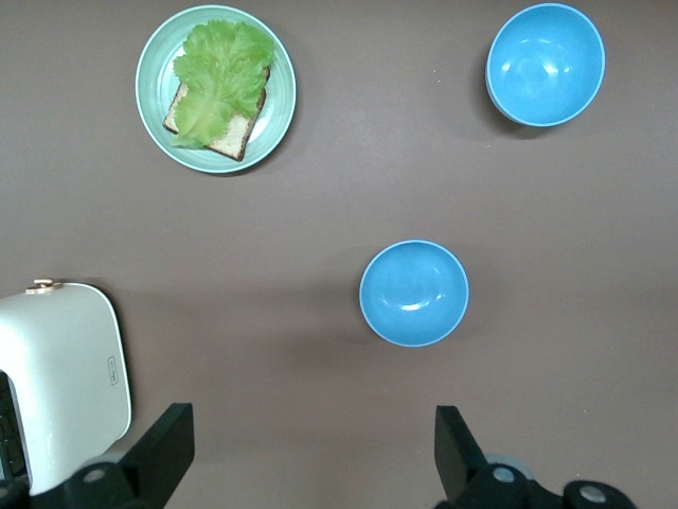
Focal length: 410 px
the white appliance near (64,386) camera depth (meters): 0.440
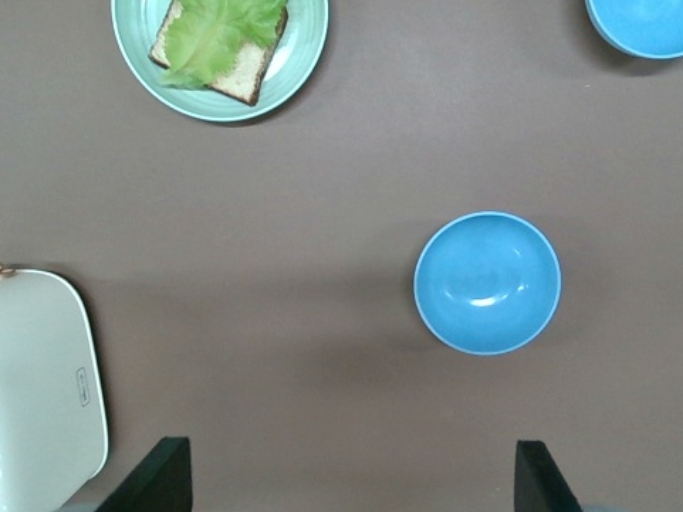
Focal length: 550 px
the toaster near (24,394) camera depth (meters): 0.479
